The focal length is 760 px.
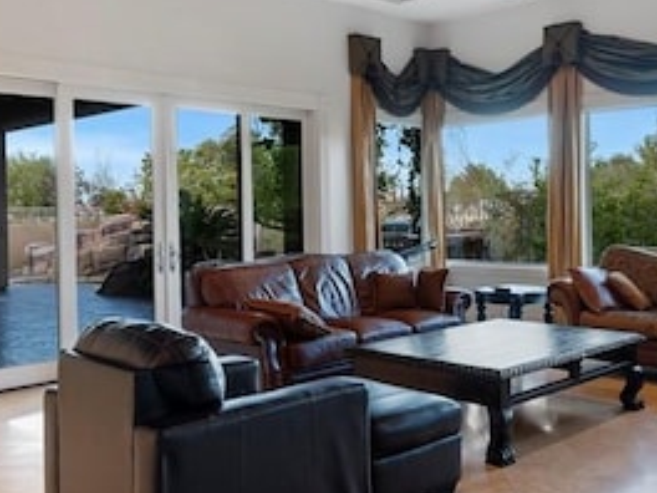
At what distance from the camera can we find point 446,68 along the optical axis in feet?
26.0

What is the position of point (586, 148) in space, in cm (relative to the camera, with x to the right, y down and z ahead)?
(250, -95, 709)

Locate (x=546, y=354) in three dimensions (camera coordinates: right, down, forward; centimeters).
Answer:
(119, 58, 407)

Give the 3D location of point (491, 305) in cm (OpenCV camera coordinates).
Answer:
(165, 58, 753)

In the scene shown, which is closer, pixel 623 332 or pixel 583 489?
pixel 583 489

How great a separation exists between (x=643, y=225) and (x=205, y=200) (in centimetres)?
397

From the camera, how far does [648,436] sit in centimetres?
406

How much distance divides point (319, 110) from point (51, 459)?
16.1 feet

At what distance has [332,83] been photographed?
742 cm

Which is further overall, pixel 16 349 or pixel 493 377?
pixel 16 349

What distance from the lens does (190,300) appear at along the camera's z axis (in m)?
5.47

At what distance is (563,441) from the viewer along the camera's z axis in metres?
4.06

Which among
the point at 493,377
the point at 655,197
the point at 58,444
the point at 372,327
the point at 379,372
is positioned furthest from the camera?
the point at 655,197

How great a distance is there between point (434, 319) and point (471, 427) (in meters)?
1.27

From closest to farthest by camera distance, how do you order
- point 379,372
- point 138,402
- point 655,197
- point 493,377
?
1. point 138,402
2. point 493,377
3. point 379,372
4. point 655,197

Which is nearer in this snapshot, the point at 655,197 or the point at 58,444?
the point at 58,444

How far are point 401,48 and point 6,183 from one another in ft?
13.9

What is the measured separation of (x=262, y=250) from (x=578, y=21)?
3.68 metres

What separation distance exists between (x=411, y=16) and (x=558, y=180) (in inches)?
95.6

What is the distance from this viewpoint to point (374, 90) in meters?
7.63

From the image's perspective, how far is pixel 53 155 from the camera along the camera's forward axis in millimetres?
5822

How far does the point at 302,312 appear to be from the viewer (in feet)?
15.5

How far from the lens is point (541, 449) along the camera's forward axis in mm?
3964
